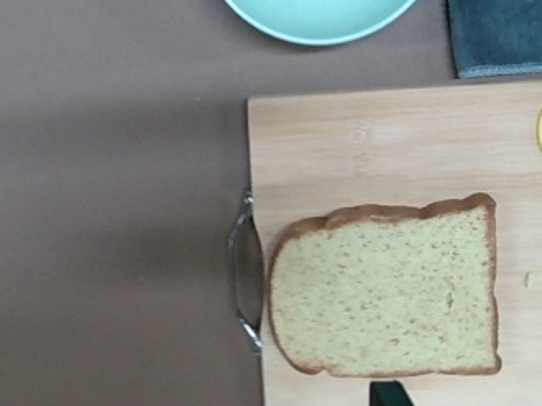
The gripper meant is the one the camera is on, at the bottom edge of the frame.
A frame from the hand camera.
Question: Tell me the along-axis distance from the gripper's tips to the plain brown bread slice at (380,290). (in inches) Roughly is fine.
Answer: Roughly 9 inches.

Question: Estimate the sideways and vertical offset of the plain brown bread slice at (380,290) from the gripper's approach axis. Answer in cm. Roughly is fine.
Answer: Move the gripper 11 centimeters to the right and 5 centimeters down.

